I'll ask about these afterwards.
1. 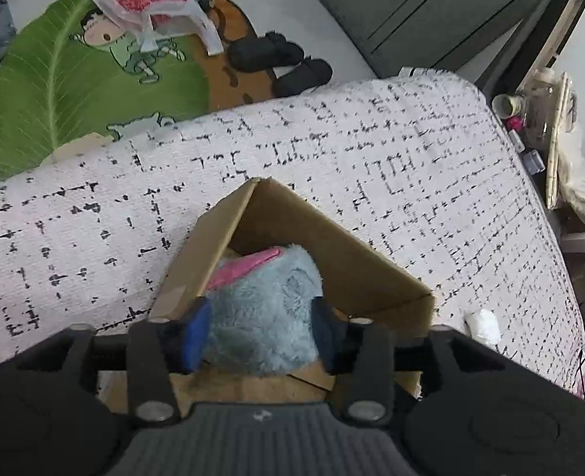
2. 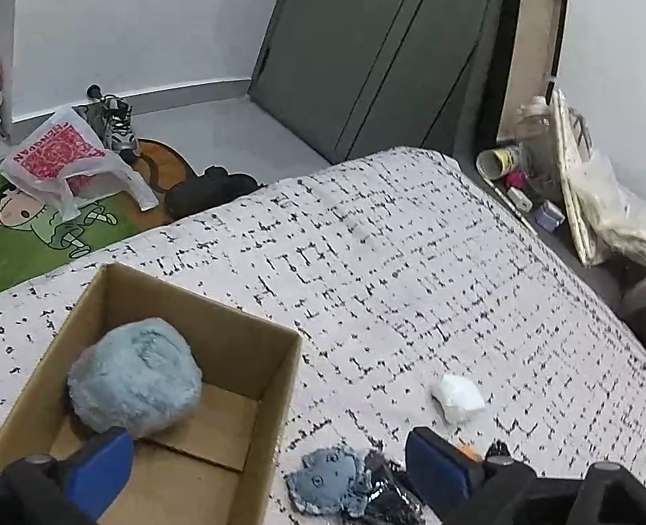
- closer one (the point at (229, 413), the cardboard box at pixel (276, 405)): The cardboard box at pixel (276, 405)
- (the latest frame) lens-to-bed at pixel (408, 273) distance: 23.2 inches
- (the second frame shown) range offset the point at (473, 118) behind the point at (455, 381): 18.7 inches
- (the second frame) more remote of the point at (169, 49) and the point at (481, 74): The point at (169, 49)
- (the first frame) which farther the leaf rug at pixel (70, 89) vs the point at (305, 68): The point at (305, 68)
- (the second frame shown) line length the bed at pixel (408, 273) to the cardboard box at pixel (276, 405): 12.3 inches
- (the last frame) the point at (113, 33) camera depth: 47.5 inches
